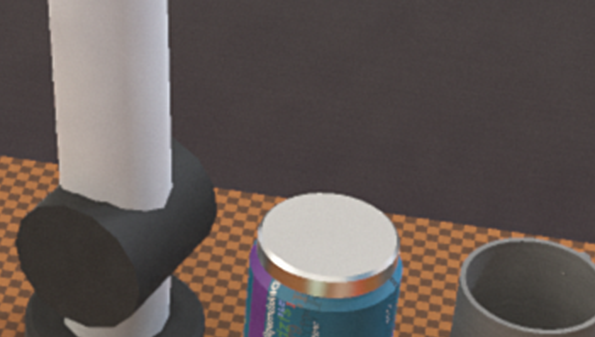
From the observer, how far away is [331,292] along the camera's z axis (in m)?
1.040

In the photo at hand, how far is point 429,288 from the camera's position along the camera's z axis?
4.186ft

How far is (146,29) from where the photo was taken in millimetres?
1039

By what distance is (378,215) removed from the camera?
1.083 m

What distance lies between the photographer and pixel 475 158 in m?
1.715

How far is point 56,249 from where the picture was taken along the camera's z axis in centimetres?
110.6

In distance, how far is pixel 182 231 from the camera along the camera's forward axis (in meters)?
1.125
